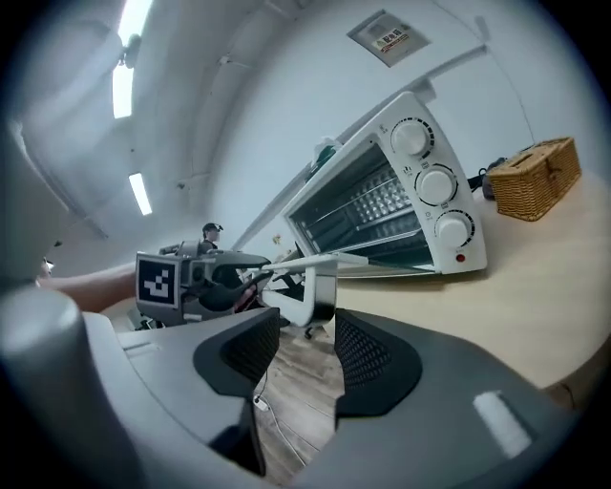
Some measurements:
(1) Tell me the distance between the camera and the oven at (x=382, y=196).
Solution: 42.6cm.
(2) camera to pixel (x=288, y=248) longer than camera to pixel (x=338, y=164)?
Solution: Yes.
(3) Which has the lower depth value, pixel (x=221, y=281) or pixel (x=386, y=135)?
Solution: Pixel (x=386, y=135).
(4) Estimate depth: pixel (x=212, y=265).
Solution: 18.3cm.
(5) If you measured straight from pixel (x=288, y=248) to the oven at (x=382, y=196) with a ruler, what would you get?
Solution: 182.0cm.
